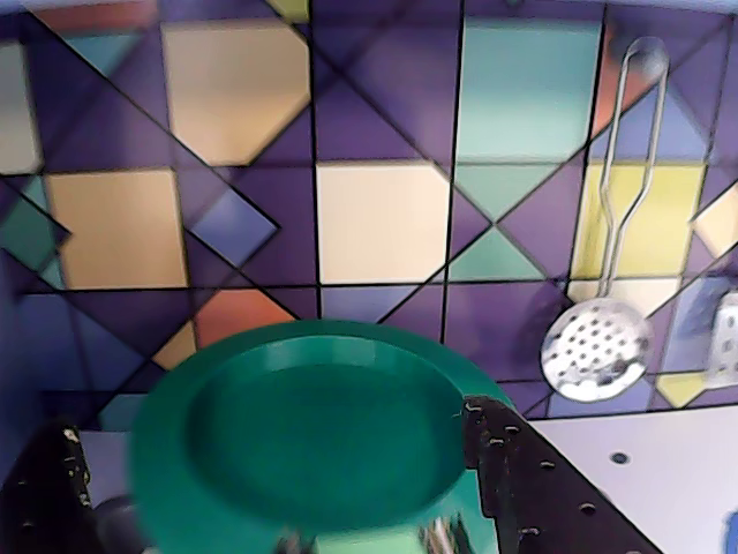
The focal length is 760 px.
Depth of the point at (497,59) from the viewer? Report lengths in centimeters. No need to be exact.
33 centimeters
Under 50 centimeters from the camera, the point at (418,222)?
yep
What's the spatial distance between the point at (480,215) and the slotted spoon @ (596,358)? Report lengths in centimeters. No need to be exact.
10 centimeters
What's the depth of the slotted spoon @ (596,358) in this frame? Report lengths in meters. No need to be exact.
0.39 meters
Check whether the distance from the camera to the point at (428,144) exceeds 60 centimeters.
nope
